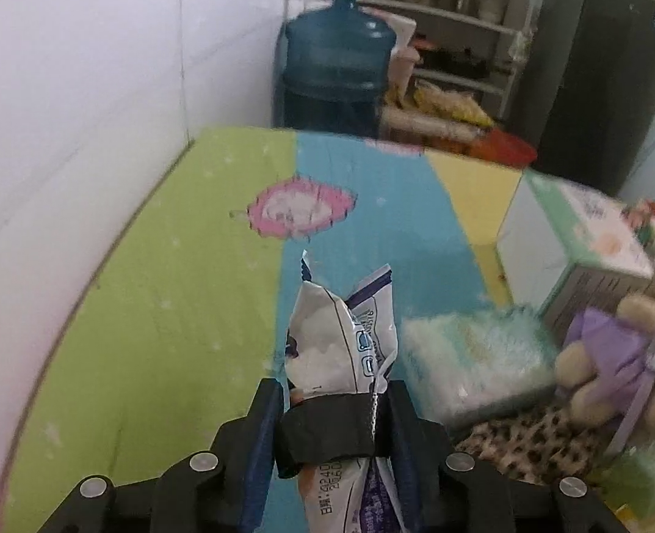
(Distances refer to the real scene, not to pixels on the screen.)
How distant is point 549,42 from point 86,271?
2236 millimetres

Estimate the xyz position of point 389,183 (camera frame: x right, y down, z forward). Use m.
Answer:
(0.052, -0.070, 0.311)

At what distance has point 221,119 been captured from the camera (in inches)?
18.65

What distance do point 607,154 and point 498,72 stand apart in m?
0.78

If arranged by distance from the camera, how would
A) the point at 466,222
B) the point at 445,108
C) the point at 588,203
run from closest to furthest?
the point at 588,203, the point at 466,222, the point at 445,108

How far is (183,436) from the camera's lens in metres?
0.14

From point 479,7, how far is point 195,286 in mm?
2220

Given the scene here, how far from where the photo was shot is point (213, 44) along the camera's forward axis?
1.247 ft

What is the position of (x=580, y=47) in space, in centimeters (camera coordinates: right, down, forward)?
(120.7, -109.3, 128.9)

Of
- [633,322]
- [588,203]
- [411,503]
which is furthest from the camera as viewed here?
[588,203]

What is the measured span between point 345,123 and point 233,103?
445 mm

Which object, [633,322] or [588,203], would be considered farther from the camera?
[588,203]

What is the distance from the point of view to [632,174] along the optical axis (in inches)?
66.20

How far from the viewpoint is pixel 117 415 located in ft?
0.48

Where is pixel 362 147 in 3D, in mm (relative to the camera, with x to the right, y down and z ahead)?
(34, -118, 359)

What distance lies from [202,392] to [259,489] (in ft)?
0.32

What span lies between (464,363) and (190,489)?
0.12m

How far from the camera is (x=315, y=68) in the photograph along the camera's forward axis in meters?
0.80

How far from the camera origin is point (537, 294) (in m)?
0.19

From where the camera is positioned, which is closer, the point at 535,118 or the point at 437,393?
the point at 437,393

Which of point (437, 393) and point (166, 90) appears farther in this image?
point (166, 90)

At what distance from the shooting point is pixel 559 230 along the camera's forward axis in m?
0.17

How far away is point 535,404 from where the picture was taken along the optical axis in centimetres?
15.0
